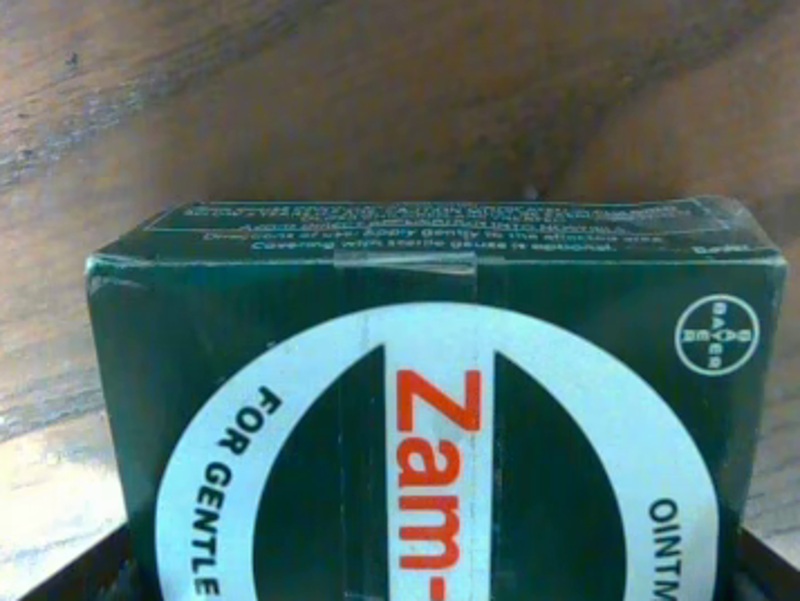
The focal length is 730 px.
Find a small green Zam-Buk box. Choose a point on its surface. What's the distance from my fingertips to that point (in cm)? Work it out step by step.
Where the fingertips would meet: at (433, 558), depth: about 9.5 cm
Small green Zam-Buk box: at (433, 386), depth: about 6.8 cm
Forward = object depth - fingertip depth = 6.8 - 9.5 = -2.7 cm
Right of the fingertips: about 0.0 cm
Down from the fingertips: about -2.6 cm
Distance = sqrt(forward^2 + right^2 + down^2) = sqrt((-2.7)^2 + 0.0^2 + (-2.6)^2) = 3.7 cm
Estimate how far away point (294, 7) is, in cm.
8.4
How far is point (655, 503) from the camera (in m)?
0.072
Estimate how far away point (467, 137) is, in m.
0.087
